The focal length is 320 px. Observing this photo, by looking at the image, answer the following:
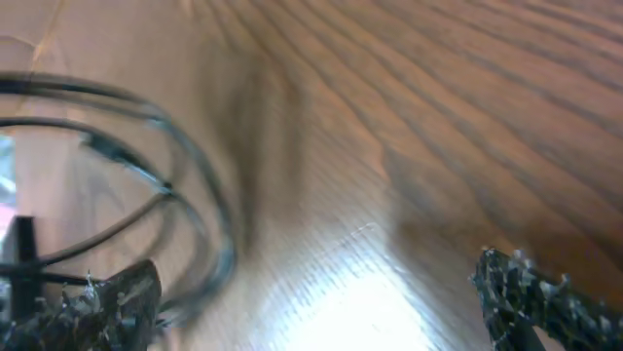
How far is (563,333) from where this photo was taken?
62 millimetres

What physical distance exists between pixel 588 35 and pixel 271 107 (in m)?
0.155

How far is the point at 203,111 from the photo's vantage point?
0.819ft

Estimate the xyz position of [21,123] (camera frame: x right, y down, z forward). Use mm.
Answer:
(-597, -106, 652)

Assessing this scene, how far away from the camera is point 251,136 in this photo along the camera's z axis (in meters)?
0.210

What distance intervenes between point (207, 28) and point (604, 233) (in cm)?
28.8

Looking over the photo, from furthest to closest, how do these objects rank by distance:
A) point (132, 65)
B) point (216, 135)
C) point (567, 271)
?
point (132, 65) → point (216, 135) → point (567, 271)

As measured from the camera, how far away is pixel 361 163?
157 millimetres

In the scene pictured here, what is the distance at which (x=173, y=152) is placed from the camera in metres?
0.265

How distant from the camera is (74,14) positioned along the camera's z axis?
56.2 centimetres

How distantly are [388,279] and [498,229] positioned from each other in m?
0.048

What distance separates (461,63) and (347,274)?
0.108m

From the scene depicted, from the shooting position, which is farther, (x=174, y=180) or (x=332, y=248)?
(x=174, y=180)

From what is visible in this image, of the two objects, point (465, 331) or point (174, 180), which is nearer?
point (465, 331)

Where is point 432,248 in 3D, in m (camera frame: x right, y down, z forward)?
(0.051, 0.030, 0.129)

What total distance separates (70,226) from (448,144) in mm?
428

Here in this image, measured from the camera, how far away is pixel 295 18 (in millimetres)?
206

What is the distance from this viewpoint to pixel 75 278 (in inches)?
13.32

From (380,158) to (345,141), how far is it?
0.88 inches

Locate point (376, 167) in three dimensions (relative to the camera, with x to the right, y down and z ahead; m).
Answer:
(0.032, -0.003, 0.152)

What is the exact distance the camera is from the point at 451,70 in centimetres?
13.9

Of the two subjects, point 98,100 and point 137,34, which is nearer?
point 137,34

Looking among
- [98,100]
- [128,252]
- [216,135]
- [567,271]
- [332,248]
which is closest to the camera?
[567,271]
